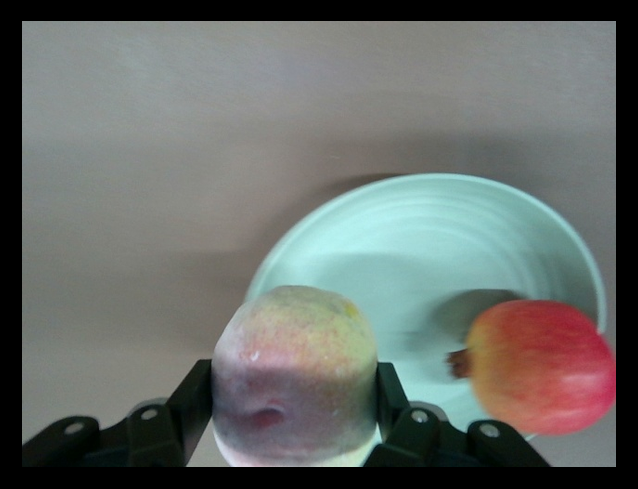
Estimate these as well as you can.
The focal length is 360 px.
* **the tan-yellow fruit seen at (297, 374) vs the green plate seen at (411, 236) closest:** tan-yellow fruit
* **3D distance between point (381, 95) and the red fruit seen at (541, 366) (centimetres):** 16.6
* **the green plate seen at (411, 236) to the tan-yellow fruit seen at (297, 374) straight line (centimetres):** 12.4
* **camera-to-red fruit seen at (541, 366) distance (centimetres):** 17.9
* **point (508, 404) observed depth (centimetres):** 18.6
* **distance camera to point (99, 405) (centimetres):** 28.6
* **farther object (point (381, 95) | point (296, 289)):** point (381, 95)
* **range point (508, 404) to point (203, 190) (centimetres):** 21.1
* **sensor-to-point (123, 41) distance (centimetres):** 19.8
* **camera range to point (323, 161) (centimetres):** 21.5
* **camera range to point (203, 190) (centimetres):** 22.4
